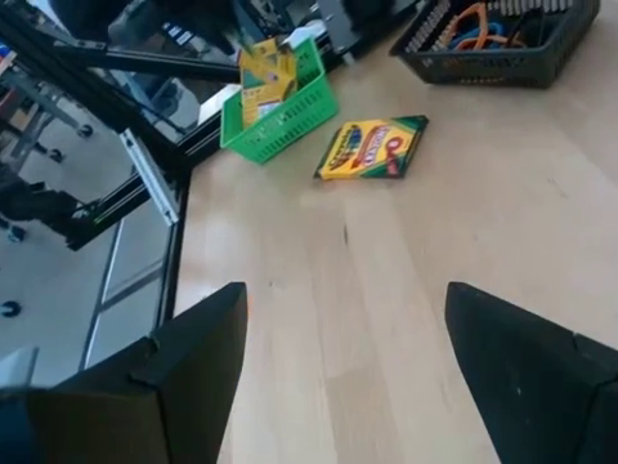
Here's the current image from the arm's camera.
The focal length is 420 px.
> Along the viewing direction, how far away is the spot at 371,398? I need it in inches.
About 11.3 in.
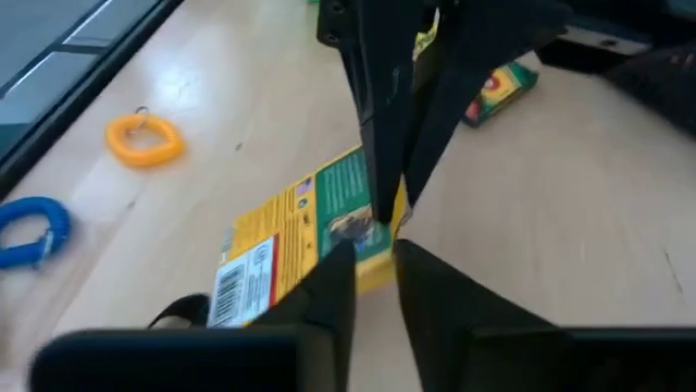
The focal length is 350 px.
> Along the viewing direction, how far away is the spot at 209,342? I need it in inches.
About 1.3 in.
